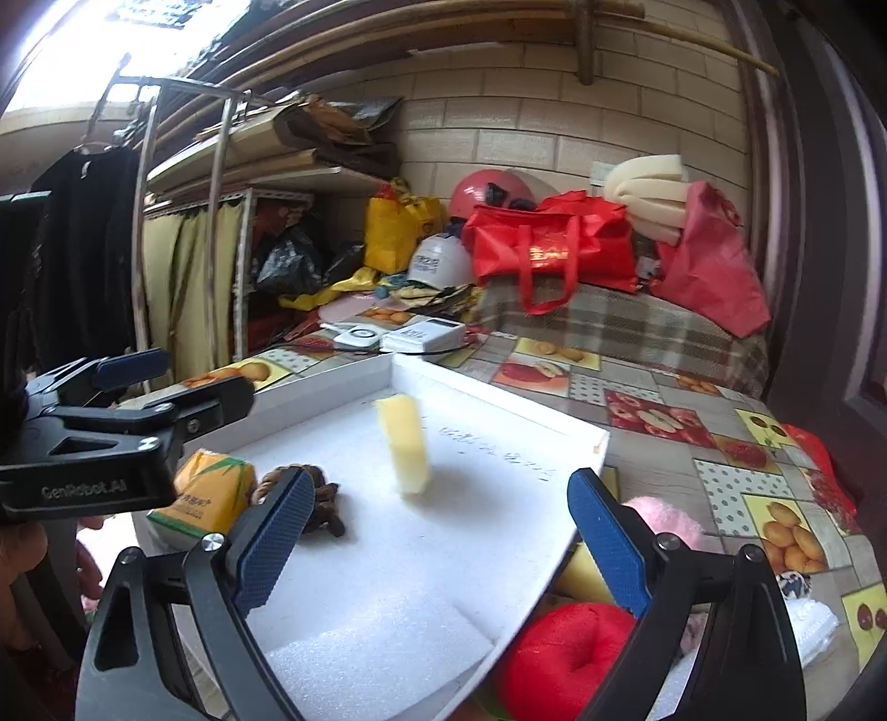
Taking x as the pixel column, increasing rightward, which object would argmax over x return: the yellow-green sponge located at x=582, y=577 or the yellow sponge located at x=408, y=450?

the yellow-green sponge

After a horizontal flip of the picture, would the pink pompom located at x=666, y=519 sit further to the left or right than the yellow sponge located at x=408, y=450?

left

If the camera panned left, would the pink pompom located at x=666, y=519's distance from the centre of the view grow?

yes

Which way should the camera turn, left or right, for the tissue pack located at x=208, y=491 to still be visible after whatever is at the centre of the current view has left the frame?

left

